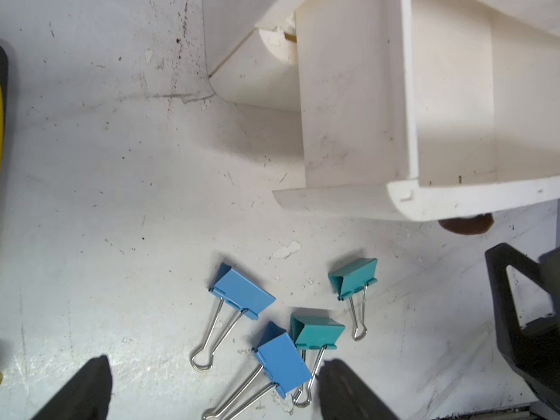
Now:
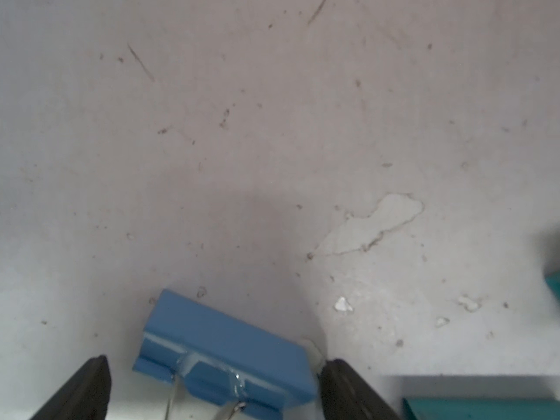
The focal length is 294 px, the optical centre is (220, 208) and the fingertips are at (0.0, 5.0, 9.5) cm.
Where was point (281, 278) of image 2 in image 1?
[260, 264]
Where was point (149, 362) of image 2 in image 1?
[215, 289]
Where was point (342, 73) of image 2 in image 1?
[286, 200]
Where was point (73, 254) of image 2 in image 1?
[190, 242]
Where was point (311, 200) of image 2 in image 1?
[272, 238]
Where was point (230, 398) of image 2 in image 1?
[244, 304]
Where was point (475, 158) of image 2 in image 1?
[314, 234]
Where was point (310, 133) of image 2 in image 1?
[275, 216]
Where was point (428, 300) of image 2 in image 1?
[300, 279]
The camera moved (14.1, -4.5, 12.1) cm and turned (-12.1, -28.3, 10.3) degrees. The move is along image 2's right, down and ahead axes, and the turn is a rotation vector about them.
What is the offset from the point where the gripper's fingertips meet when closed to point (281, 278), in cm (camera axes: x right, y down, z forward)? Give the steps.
Match in image 1: (260, 264)
Lens distortion: small
Without the rotation = (260, 264) rotated by (12.1, 28.3, -10.3) degrees = (438, 181)
Disparity in x = 438 - 281 = 157 px
Pixels from centre = 438 - 220 = 218 px
Depth = (focal length * move right - pixels from centre * move ahead) / disparity = (294 * 14.1 - 218 * 12.1) / 157 = (4145.4 - 2637.8) / 157 = 1507.6 / 157 = 9.6 cm
Right of the camera: about 2.0 cm
Down from the camera: about 2.1 cm
From the fingertips = (right, down, depth) - fingertips = (2.0, 2.1, 9.6) - (0.0, 5.0, 9.5) = (2.0, -2.9, 0.1) cm
Would the fingertips close on that exact spot? no
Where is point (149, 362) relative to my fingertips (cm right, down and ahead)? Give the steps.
Match in image 1: (215, 289)
Lens distortion: small
Without the rotation = (215, 289) rotated by (12.1, 28.3, -10.3) degrees = (380, 216)
Disparity in x = 380 - 149 = 231 px
Pixels from centre = 380 - 220 = 160 px
Depth = (focal length * move right - pixels from centre * move ahead) / disparity = (294 * 14.1 - 160 * 12.1) / 231 = (4145.4 - 1936) / 231 = 2209.4 / 231 = 9.6 cm
Right of the camera: about -2.3 cm
Down from the camera: about 4.7 cm
From the fingertips = (right, down, depth) - fingertips = (-2.3, 4.7, 9.6) - (0.0, 5.0, 9.5) = (-2.3, -0.3, 0.1) cm
Would the fingertips close on that exact spot? maybe
